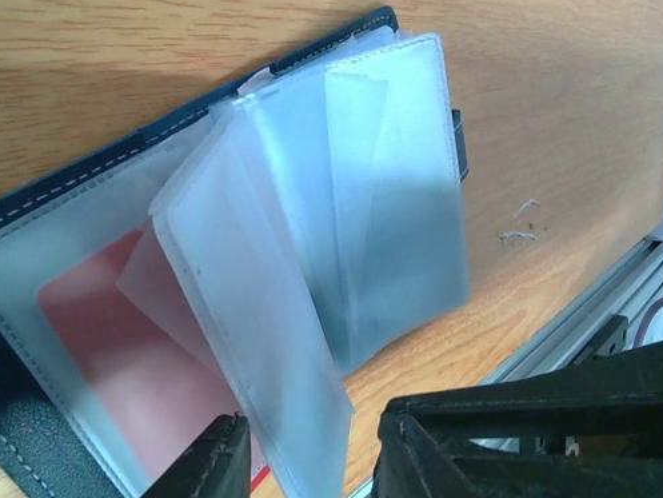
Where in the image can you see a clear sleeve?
(276,383)

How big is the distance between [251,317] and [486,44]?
178mm

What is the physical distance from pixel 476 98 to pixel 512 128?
4.0 cm

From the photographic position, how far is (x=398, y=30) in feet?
0.58

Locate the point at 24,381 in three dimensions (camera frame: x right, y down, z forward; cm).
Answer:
(-6.3, 2.7, 10.4)

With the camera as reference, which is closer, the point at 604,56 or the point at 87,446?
the point at 87,446

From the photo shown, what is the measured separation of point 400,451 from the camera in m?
0.09

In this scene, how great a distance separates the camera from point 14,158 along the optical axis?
0.320ft

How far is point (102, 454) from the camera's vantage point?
119mm

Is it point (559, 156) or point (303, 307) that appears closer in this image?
point (303, 307)

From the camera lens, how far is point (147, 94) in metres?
0.12

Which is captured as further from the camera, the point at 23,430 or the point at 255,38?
the point at 255,38

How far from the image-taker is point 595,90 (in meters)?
0.34

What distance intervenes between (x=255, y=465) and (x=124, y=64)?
11.6 centimetres

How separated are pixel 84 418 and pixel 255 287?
5.0 centimetres

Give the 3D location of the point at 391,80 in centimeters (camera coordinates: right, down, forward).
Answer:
(1.7, -4.7, 14.9)

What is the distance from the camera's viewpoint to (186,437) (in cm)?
13.6

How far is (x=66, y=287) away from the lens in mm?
108
